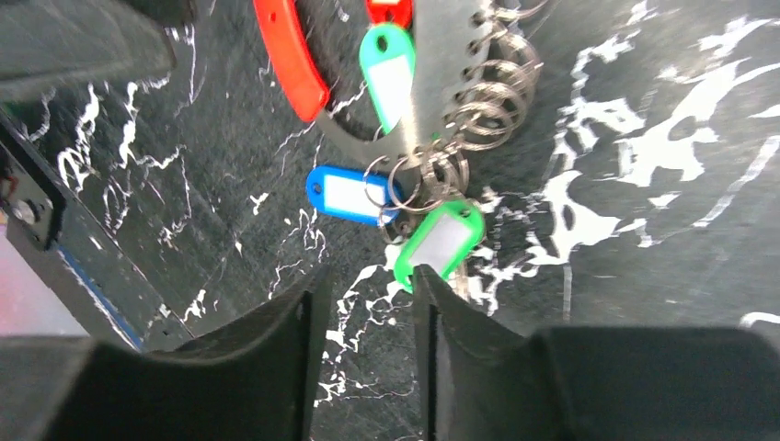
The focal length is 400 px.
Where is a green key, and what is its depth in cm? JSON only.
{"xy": [448, 234], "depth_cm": 15.7}
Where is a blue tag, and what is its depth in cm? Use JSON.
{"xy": [339, 199], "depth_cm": 17.8}
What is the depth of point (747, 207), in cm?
11.9
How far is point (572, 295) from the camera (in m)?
0.15
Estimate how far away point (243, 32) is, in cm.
17.7
